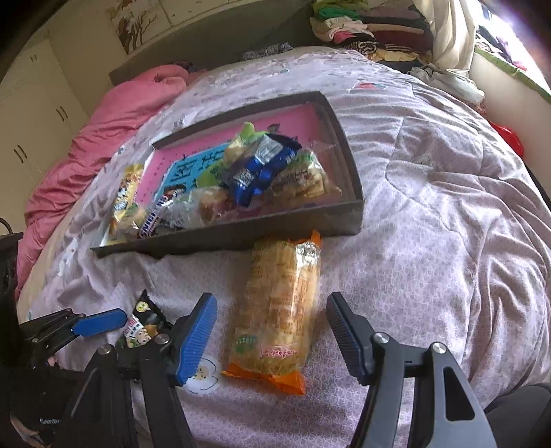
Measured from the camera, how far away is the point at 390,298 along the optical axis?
0.110 meters

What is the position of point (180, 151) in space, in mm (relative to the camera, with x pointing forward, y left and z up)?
(307, 154, 150)

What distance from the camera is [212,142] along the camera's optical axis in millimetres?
287

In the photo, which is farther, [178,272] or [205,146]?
[205,146]

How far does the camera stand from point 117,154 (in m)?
0.490

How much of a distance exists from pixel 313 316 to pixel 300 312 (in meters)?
0.011

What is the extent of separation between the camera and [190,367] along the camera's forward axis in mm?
70

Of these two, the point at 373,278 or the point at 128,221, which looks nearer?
the point at 373,278

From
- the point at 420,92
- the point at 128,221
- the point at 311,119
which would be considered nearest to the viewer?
the point at 128,221

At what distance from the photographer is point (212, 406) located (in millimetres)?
106

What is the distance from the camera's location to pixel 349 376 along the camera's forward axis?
95 mm

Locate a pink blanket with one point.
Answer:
(103, 131)

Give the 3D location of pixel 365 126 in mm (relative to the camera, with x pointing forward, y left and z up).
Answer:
(215, -114, 141)

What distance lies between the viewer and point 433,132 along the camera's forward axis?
0.547ft

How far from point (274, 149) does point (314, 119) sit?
13.8 centimetres

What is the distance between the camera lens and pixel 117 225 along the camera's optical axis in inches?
8.17

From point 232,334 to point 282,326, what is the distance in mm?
44

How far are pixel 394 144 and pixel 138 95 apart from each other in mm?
871
